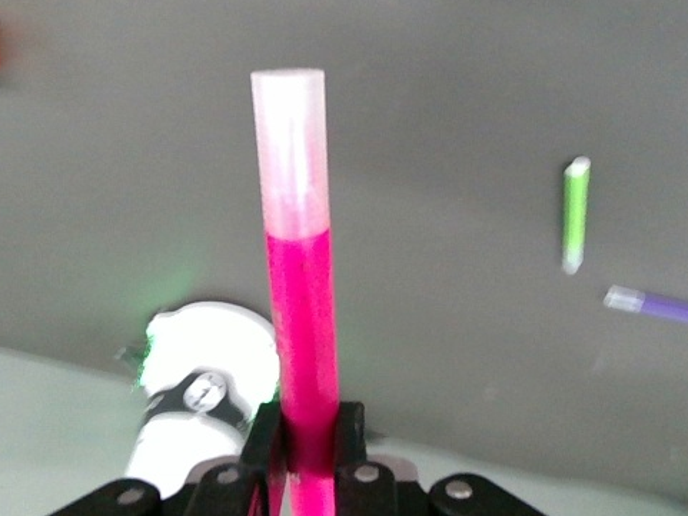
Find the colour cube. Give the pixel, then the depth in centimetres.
Not in the image.
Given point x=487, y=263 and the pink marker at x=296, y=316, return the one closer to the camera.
The pink marker at x=296, y=316.
